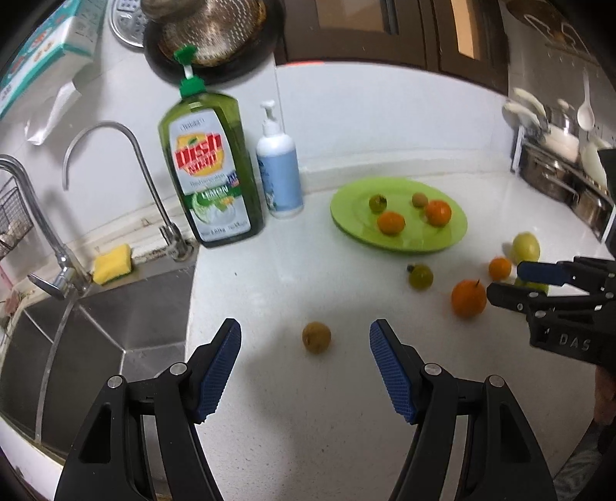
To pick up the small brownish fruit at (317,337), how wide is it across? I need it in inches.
Something like 1.0 in.
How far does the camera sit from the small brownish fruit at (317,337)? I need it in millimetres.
194 mm from the camera.
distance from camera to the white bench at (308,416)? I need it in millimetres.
That's 161 mm.
